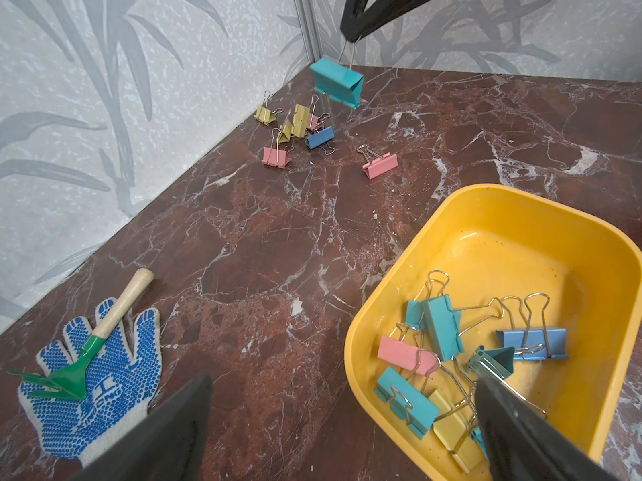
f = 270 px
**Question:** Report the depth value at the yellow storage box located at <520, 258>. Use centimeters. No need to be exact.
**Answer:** The depth is 28cm.

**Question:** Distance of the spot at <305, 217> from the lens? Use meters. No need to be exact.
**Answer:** Its depth is about 0.40m.

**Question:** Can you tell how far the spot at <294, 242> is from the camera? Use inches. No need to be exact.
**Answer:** Roughly 15in from the viewpoint.

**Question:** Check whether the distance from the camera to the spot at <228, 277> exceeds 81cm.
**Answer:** No

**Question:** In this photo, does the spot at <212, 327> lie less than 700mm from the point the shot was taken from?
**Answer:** Yes

